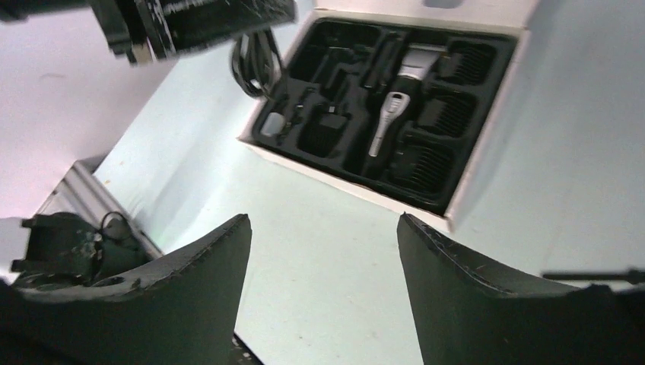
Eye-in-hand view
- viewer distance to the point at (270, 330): 36.7 cm
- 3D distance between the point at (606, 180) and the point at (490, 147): 10.3 cm
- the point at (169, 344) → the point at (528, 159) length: 35.5 cm
